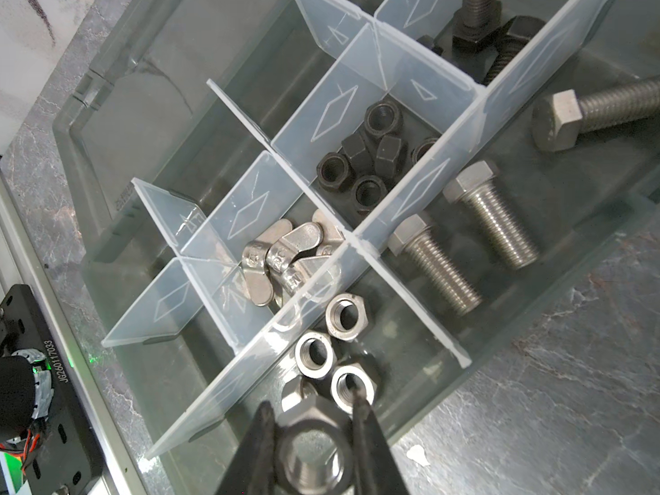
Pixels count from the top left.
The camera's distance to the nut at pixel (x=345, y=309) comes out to 7.0 inches.
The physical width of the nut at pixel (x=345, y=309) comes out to 0.9 inches.
